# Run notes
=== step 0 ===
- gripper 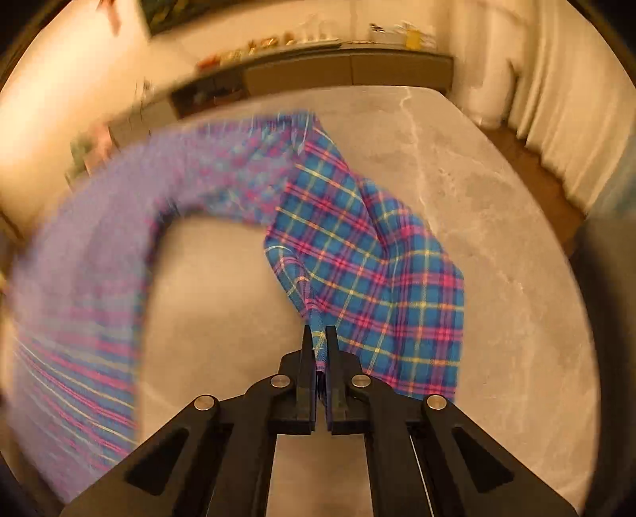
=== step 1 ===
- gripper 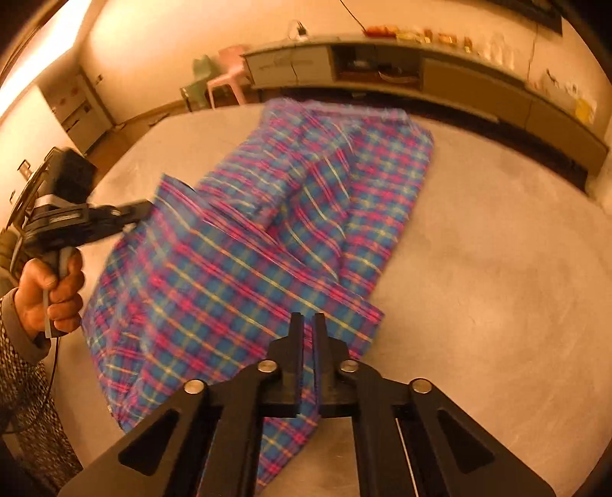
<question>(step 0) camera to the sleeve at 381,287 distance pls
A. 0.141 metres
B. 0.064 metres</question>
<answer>A</answer>
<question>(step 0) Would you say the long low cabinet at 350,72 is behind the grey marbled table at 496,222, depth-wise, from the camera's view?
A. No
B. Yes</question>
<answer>B</answer>
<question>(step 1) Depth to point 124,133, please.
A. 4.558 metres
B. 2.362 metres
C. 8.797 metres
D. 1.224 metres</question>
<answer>B</answer>
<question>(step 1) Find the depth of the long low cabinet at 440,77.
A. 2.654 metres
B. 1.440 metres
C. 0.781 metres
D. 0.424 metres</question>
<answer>C</answer>
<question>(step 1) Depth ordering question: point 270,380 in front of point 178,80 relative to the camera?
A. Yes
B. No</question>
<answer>A</answer>
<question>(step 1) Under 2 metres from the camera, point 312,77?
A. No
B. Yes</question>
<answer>B</answer>
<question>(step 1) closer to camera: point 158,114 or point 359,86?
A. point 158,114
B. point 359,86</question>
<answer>B</answer>
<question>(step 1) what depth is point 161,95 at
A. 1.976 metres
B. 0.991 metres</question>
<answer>A</answer>
